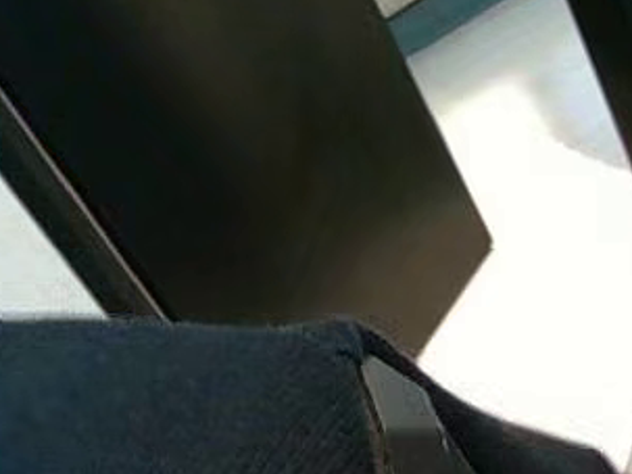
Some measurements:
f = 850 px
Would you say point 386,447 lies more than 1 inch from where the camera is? yep
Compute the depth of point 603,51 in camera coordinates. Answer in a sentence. From the viewpoint of this photo, point 603,51 is 47.1 inches away.
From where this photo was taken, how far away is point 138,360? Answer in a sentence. The camera sees point 138,360 at a depth of 3.8 inches.
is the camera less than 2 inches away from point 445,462 nope
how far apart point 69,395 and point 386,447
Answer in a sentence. From point 69,395 to point 386,447 it is 1.5 inches.
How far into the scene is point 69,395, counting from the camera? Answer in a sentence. Point 69,395 appears at a camera distance of 3.7 inches.
